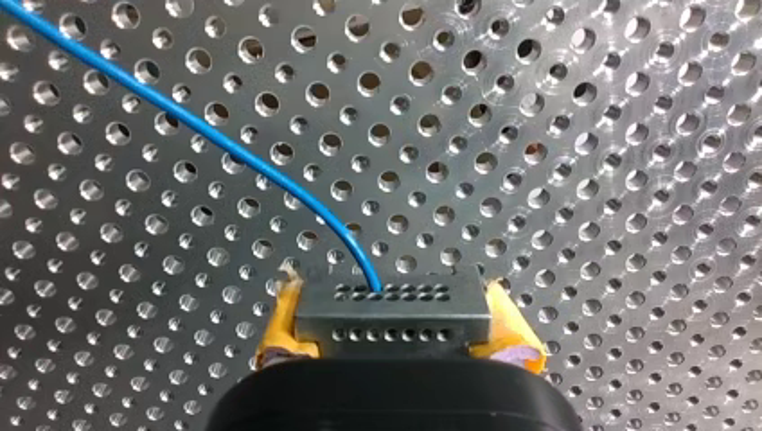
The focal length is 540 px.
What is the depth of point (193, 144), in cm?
21.5
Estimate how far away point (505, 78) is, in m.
0.21
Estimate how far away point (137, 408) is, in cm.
27.5
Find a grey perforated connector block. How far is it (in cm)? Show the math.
Pixel: (421, 318)
Edges: (297, 314), (487, 314)
Size in pixels = 487 - 297 = 190 px
Physical size ≈ 4.2 cm
Depth = focal length × physical size / size in pixels = 540 × 4.2 / 190 = 11.9 cm
